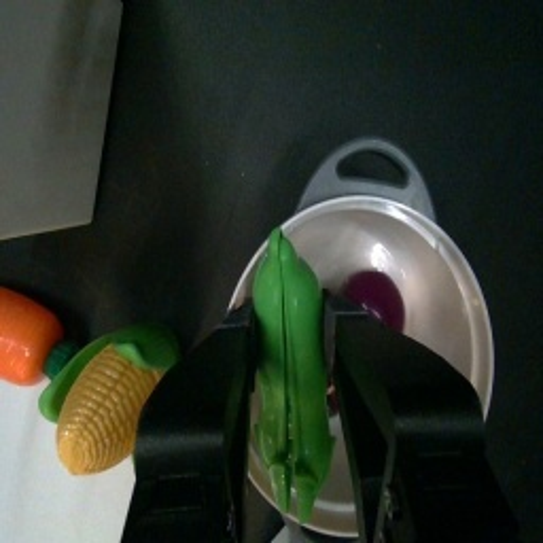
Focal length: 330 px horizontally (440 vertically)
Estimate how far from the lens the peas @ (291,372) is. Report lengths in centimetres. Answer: About 11.7 centimetres.
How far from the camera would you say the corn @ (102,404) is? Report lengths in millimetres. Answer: Somewhere near 135 millimetres.
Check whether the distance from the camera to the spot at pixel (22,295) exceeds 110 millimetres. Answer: yep
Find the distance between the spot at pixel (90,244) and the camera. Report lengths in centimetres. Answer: 19.0 centimetres.
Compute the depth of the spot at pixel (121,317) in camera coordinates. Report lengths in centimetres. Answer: 19.5 centimetres, roughly.
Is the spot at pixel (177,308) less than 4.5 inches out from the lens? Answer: nope
